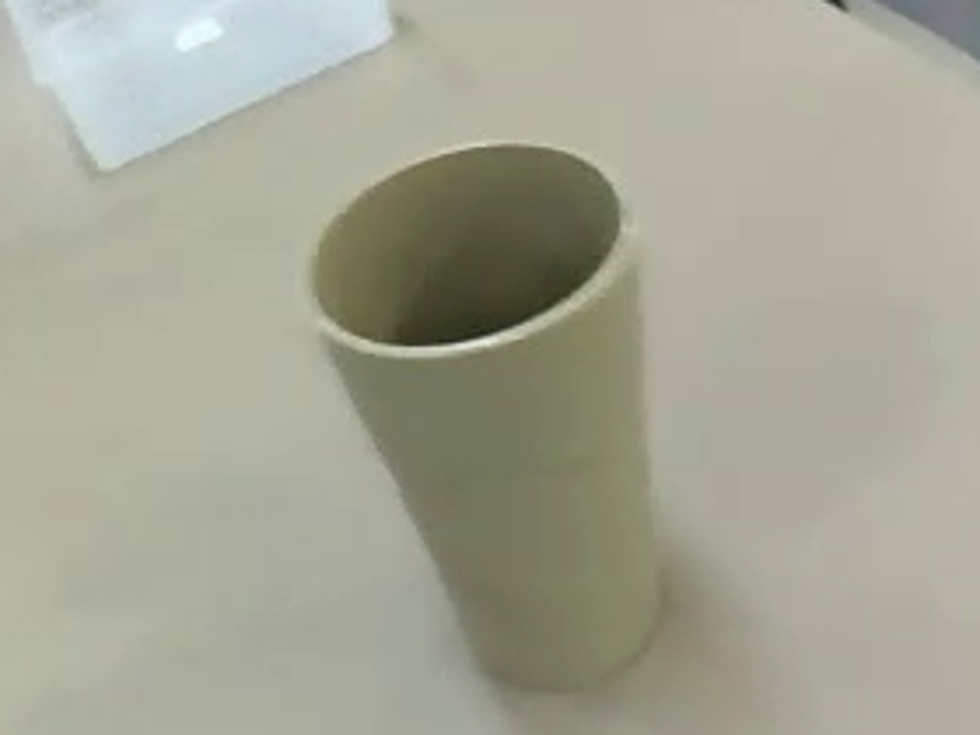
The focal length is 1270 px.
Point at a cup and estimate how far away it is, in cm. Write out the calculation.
Location: (502, 453)
Endpoints: (387, 463), (643, 378)
Apparent span = √((643 - 387)² + (463 - 378)²) = 270 px
Physical span ≈ 7.0 cm
Distance from the camera = focal length · physical span / apparent span = 1270 · 7.0 / 270 = 32.9 cm
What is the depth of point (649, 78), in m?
0.605
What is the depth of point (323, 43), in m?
0.693
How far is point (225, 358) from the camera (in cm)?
55.9
